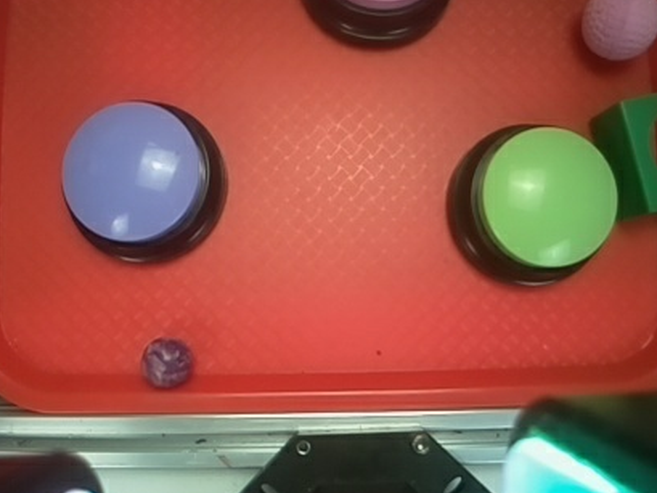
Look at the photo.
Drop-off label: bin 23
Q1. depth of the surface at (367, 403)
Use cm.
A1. 26.4

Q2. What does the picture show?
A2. A red tray holds blue, green and partly visible pinkish-purple round buttons with black bases, along with a small marbled purple ball, a textured pink ball and a green block-like object.

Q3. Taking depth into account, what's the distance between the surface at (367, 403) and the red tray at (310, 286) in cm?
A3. 6.9

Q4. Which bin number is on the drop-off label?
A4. The drop-off label says bin 23.

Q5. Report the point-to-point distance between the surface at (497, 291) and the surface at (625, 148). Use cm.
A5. 9.9

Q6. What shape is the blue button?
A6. Round and slightly domed

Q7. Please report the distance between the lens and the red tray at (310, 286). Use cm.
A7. 28.6

